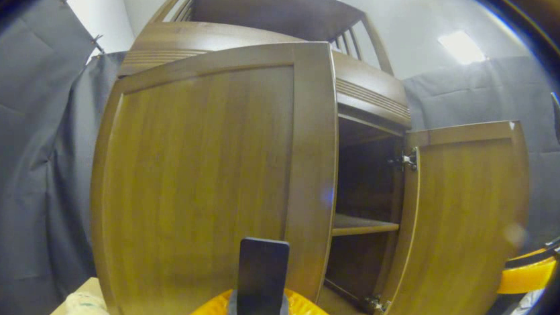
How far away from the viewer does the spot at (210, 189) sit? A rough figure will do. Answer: 0.15 meters.
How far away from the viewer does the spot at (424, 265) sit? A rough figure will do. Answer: 0.16 meters.
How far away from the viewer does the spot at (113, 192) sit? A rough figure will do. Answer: 0.15 meters.
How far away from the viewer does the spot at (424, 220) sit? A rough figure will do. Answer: 0.18 meters.
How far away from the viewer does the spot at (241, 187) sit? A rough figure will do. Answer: 0.14 meters.
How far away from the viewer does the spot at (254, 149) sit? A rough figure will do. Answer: 0.15 meters.
